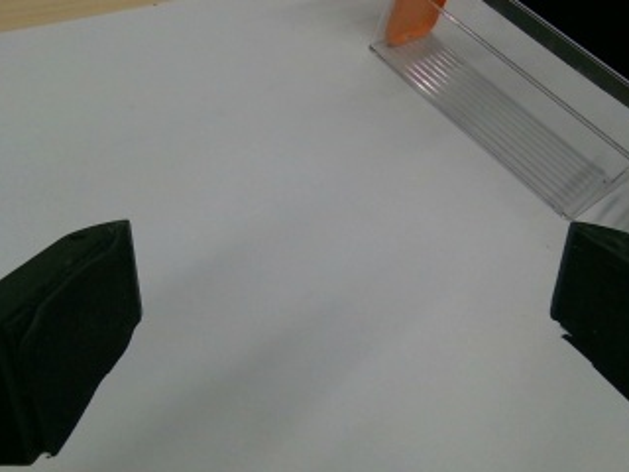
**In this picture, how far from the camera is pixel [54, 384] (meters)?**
Approximately 0.064 m.

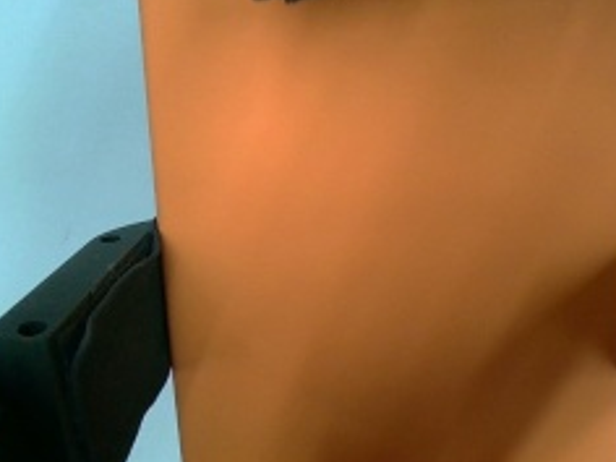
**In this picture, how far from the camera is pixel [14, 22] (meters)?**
Approximately 0.198 m.

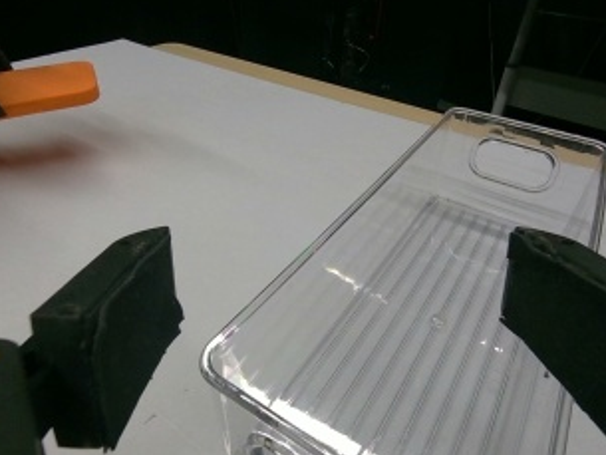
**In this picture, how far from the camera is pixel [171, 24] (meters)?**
Approximately 1.456 m.

